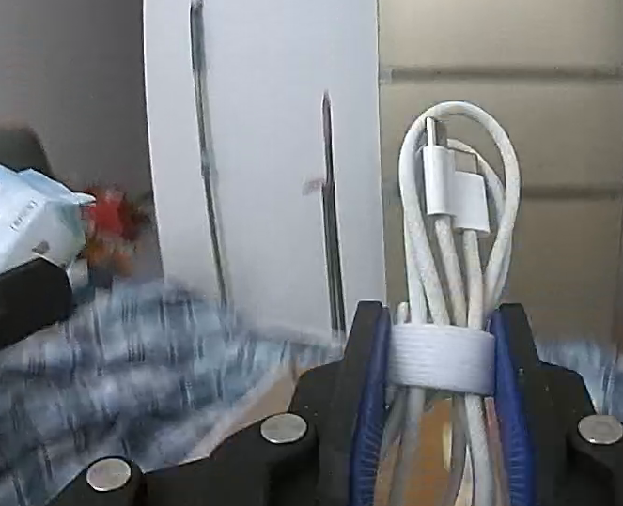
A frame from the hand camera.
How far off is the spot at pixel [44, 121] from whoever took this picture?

about 295.0 centimeters

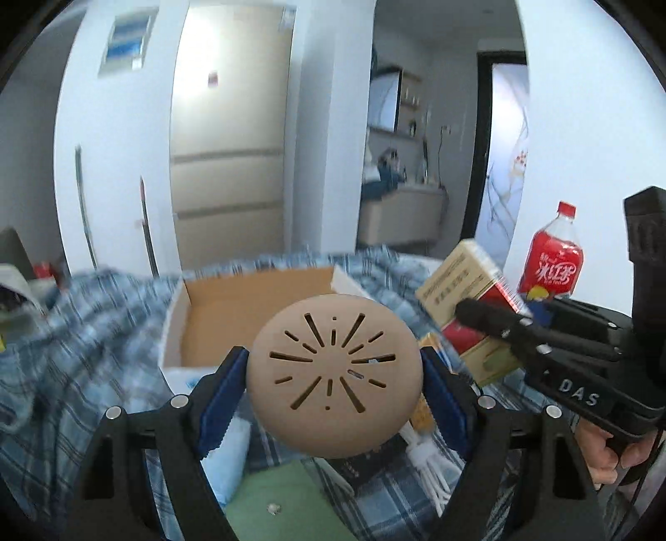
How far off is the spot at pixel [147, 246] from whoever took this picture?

about 104.3 centimeters

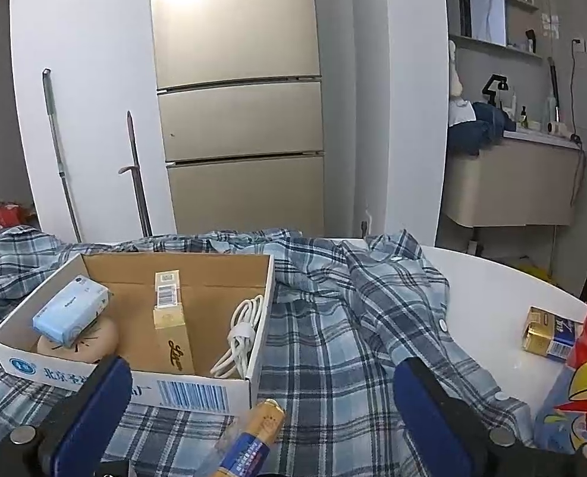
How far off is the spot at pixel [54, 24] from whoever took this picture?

about 126.7 centimeters

